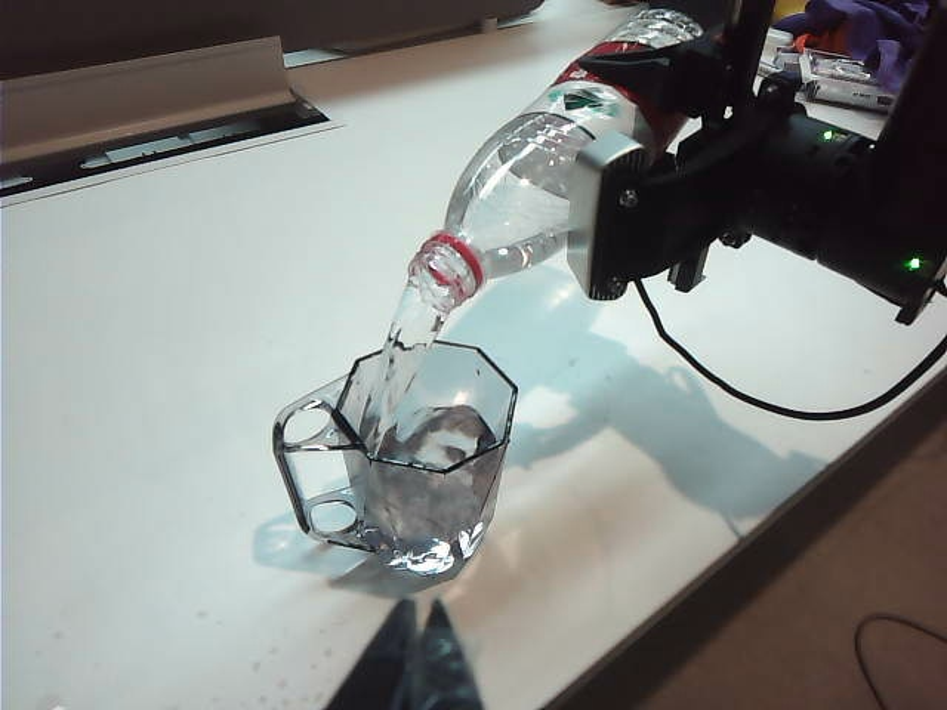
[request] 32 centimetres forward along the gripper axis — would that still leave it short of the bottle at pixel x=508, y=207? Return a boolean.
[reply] false
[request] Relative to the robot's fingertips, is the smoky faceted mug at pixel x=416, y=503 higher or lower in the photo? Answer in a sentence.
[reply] The smoky faceted mug at pixel x=416, y=503 is higher in the photo.
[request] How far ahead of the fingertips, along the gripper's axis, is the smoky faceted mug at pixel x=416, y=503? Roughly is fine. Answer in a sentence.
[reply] To be level with the smoky faceted mug at pixel x=416, y=503, the gripper must still advance 16 centimetres.
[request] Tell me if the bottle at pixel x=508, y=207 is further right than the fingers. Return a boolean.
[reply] true
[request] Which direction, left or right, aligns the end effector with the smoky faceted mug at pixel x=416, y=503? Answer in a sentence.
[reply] Relative to my fingers, the smoky faceted mug at pixel x=416, y=503 is on my left.
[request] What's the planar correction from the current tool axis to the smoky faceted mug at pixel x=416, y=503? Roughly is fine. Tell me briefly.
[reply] Go 2 centimetres left and 12 centimetres down.
